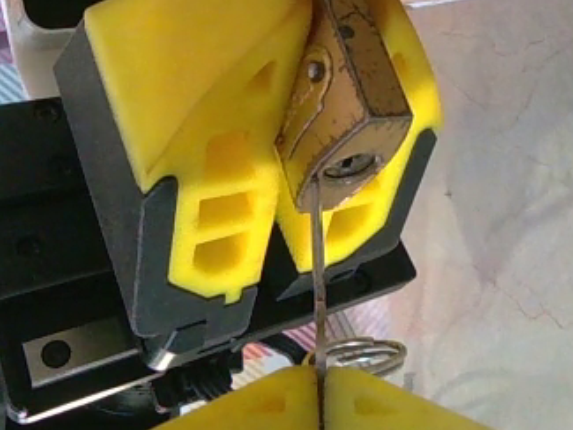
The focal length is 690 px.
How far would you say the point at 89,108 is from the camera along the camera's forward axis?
0.122 meters

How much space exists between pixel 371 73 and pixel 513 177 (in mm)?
159

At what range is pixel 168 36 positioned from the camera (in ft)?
0.341

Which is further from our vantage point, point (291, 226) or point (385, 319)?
point (385, 319)

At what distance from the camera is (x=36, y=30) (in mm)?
168

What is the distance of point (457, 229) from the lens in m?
0.306

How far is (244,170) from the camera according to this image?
111mm

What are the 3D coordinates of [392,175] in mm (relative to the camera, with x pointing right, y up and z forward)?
(20, 8, 132)

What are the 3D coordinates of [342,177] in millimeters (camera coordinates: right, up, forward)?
(9, 6, 107)

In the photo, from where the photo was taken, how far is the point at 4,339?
0.149 metres

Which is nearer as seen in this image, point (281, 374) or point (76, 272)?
point (281, 374)

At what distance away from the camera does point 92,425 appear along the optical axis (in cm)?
26.2

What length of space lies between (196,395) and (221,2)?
12.0 centimetres

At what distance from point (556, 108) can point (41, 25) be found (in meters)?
0.145

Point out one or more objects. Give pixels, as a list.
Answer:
- key (319, 284)
- small ring (357, 353)

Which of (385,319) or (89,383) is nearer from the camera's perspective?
(89,383)

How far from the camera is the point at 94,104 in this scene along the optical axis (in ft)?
0.390

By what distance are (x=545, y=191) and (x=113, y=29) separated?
0.507 ft
